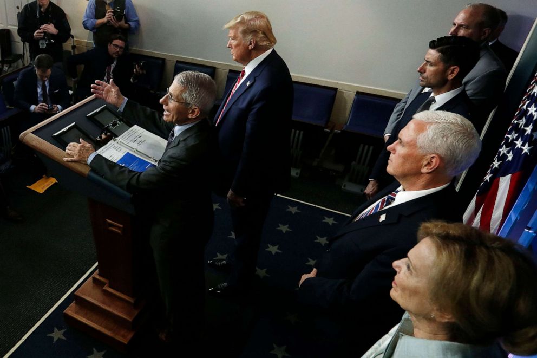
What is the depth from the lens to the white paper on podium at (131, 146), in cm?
188.5
